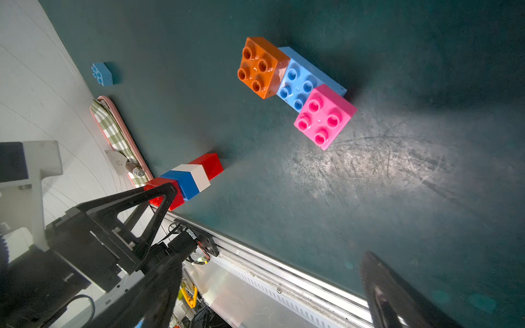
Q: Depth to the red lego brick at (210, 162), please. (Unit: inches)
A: about 11.4 inches
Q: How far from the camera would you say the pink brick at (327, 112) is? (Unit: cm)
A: about 13.0 centimeters
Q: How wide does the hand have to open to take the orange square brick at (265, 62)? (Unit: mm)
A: about 37 millimeters
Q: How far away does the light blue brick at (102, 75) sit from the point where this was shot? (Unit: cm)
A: about 40.6 centimeters
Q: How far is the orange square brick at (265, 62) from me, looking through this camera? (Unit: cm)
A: about 13.7 centimeters
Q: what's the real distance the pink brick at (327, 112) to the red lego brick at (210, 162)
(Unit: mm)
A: about 207 millimeters
